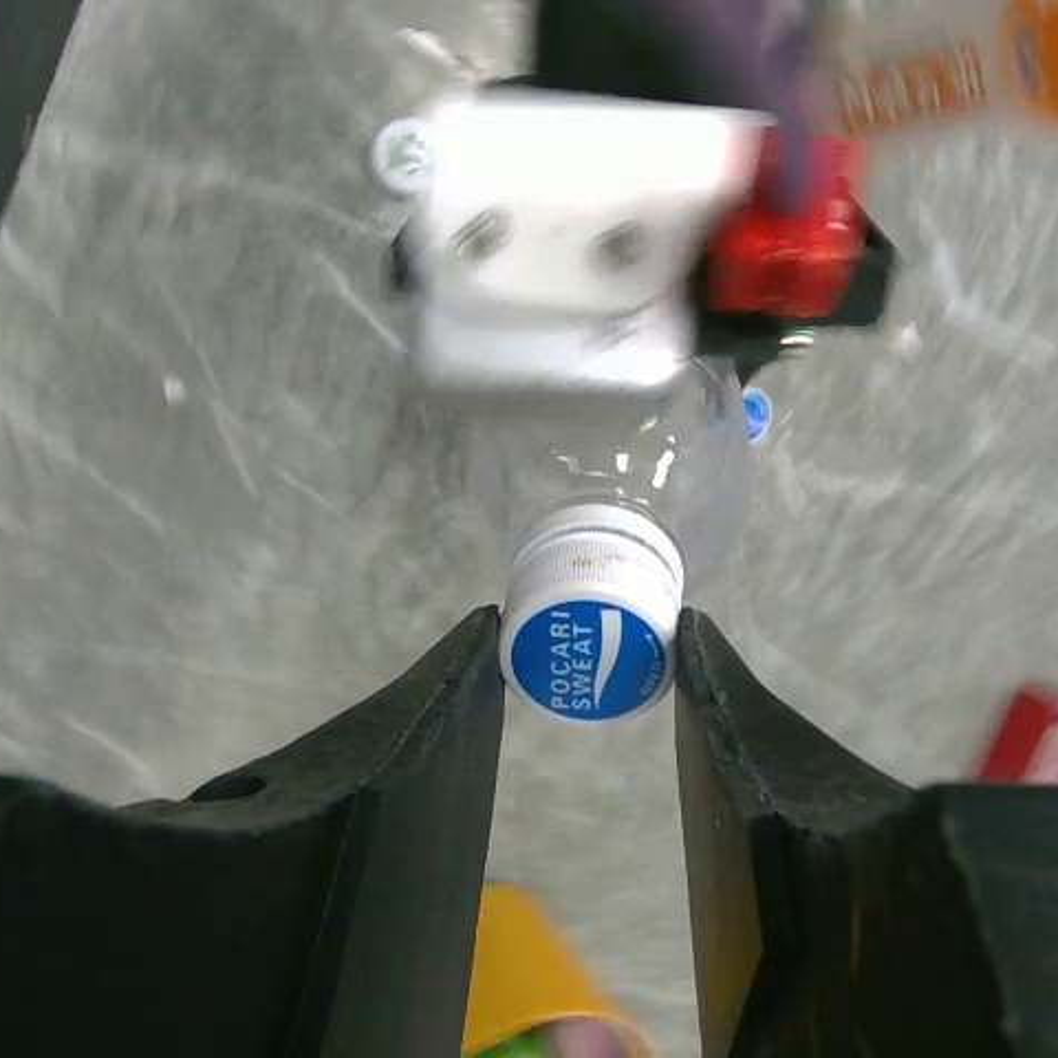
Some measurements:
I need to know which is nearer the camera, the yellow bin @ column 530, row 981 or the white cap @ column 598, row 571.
the white cap

